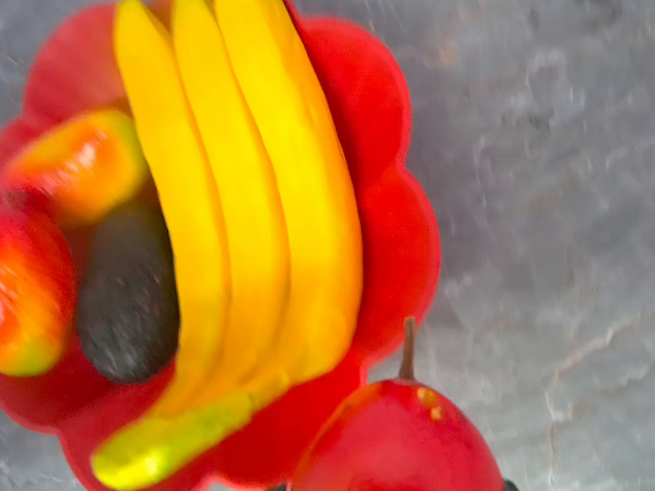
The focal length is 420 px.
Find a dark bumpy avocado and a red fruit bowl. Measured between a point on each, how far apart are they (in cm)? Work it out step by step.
Dark bumpy avocado: at (129, 314), depth ~ 21.3 cm
Red fruit bowl: at (66, 402), depth ~ 22.2 cm
Gap across the image ~ 5.9 cm
Depth gap = 22.2 - 21.3 = 0.9 cm
Straight-line distance = sqrt(gap across the image**2 + depth gap**2) = sqrt(5.9**2 + 0.9**2) = 6.0 cm
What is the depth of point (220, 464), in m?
0.20
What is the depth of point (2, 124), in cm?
29.4
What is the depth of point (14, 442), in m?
0.27
